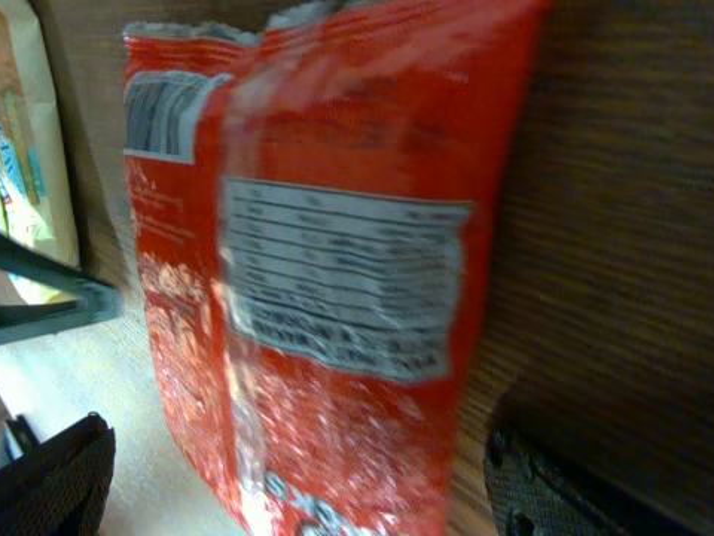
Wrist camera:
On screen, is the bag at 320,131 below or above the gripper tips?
above
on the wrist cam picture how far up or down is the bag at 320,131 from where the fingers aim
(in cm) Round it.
6 up
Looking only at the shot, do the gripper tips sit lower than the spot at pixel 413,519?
no
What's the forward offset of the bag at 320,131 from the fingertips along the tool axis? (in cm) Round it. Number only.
1
